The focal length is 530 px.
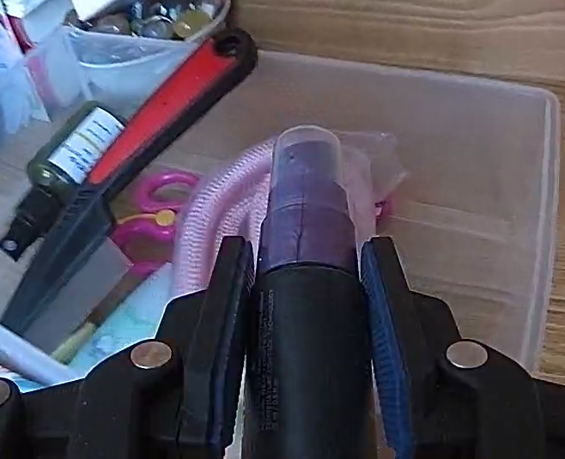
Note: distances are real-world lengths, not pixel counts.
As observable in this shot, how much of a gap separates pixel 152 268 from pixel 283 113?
0.306ft

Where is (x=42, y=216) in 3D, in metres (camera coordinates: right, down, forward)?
(-0.116, -0.002, 0.239)

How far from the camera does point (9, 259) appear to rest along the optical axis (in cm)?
26.0

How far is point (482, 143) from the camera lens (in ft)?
0.684

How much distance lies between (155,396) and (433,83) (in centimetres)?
16.5

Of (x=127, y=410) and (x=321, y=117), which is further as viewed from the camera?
(x=321, y=117)

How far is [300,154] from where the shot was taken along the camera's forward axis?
133 millimetres

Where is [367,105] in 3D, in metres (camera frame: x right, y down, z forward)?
(0.036, -0.052, 0.218)

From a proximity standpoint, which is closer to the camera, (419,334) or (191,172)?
(419,334)

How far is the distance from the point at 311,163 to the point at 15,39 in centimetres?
26.0

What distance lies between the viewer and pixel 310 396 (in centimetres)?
9.0

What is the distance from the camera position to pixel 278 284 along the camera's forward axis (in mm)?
105

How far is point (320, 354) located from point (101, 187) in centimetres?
14.9

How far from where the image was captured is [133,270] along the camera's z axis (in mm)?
225

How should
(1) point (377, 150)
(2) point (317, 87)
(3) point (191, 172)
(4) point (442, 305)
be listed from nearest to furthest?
(4) point (442, 305) → (1) point (377, 150) → (2) point (317, 87) → (3) point (191, 172)

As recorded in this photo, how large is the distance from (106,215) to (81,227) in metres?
0.013

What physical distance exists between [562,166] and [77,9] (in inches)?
11.70

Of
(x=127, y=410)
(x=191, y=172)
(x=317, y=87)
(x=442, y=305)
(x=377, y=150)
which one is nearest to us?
(x=127, y=410)

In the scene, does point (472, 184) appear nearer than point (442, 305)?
No

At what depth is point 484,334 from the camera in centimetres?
20.2

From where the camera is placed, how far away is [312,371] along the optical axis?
92 mm

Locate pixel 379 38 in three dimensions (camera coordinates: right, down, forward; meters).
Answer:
(0.062, -0.120, 0.317)

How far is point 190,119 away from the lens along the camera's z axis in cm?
21.3
